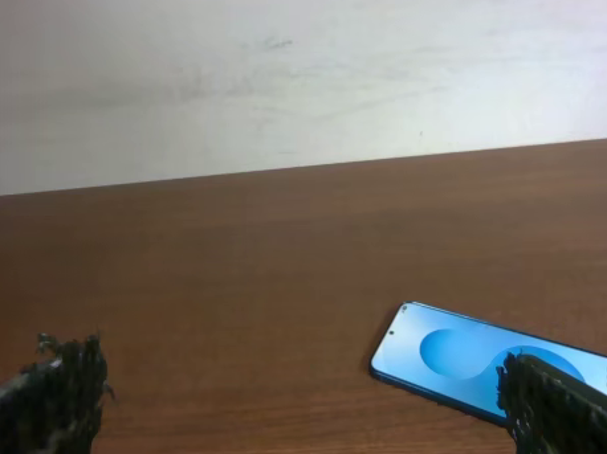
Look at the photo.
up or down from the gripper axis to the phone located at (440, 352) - down
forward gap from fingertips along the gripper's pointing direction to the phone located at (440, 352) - 16.2cm
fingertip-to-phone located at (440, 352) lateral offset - right by 9.2cm
